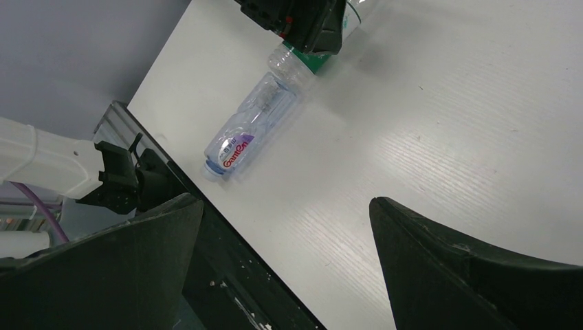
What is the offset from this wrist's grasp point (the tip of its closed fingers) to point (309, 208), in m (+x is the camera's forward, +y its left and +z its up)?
(0.247, -0.029, -0.042)

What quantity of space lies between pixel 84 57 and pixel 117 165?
31.5cm

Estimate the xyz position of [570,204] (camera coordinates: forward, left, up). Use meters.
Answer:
(0.273, -0.262, -0.038)

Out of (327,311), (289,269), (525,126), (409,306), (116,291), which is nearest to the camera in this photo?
(116,291)

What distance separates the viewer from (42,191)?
0.66m

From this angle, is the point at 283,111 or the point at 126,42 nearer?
the point at 283,111

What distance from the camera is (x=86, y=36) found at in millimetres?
562

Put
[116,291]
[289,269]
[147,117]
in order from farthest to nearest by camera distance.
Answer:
[147,117] > [289,269] > [116,291]

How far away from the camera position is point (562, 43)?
0.986ft

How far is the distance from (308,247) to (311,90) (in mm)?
221

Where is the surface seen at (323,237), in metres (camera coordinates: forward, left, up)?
(0.379, -0.044, -0.094)

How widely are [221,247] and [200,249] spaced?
42 mm

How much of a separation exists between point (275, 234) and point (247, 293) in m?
0.09

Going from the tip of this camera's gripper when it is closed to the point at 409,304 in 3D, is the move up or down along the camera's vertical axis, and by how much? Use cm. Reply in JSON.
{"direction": "down", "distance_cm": 3.1}

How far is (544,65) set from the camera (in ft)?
1.00

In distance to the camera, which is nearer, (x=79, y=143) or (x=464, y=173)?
(x=464, y=173)

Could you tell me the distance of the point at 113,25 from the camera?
0.58 metres

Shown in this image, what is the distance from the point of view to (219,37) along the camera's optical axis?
1.790ft

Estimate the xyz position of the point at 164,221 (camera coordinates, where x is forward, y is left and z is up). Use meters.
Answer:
(0.107, 0.045, -0.021)

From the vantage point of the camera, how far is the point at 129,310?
0.276 feet

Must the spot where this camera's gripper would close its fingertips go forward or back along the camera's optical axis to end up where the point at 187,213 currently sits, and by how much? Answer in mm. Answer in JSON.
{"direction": "back", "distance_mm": 19}

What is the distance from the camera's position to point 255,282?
411 mm

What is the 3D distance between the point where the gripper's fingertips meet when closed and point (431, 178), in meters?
0.25

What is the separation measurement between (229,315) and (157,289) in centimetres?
36.3

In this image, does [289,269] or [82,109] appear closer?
[289,269]

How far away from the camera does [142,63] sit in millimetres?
658

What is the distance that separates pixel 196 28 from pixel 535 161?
22.88 inches
